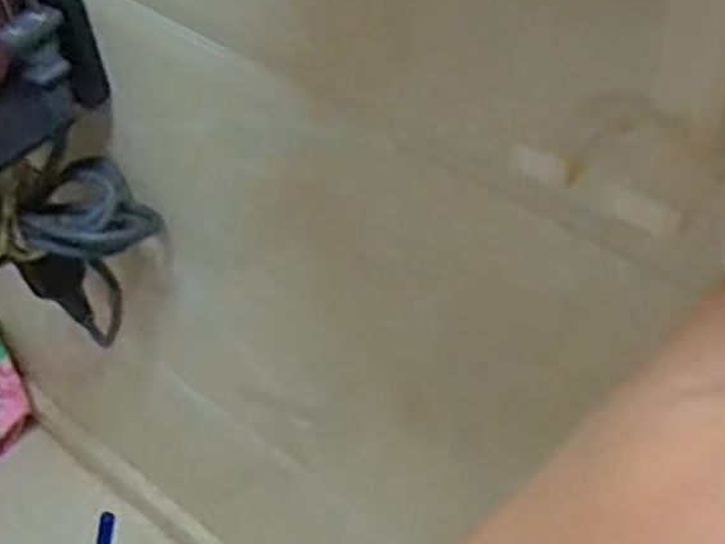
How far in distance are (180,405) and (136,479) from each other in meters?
0.233

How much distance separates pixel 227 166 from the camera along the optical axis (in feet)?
1.468

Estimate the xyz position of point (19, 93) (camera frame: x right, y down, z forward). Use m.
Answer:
(-0.165, -0.086, 0.481)

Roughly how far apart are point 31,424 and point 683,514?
89.8 cm

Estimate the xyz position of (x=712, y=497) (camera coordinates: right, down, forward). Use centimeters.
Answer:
(4.4, 2.8, 12.6)

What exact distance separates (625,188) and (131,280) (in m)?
0.489

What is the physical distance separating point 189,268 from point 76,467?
0.454 m

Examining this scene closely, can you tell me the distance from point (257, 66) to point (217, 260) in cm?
16.2

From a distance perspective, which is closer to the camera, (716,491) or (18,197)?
(716,491)

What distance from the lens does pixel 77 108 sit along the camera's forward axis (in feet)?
1.554

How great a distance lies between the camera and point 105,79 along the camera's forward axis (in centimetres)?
47.3

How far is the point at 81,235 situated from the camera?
509 mm

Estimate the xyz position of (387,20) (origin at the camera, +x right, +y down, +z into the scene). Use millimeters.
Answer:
(8, -80, 326)

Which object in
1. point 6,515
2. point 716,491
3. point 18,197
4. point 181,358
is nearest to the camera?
point 716,491

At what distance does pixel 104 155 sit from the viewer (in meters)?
0.502

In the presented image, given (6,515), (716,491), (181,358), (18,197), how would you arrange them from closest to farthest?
(716,491) → (18,197) → (181,358) → (6,515)

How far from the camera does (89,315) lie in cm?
62.7

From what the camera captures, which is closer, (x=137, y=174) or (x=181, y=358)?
(x=137, y=174)

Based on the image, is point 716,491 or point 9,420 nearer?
point 716,491

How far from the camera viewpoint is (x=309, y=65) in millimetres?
356

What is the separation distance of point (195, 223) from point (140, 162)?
0.041 m

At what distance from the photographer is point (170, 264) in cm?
55.6

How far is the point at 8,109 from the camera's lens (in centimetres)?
48.0
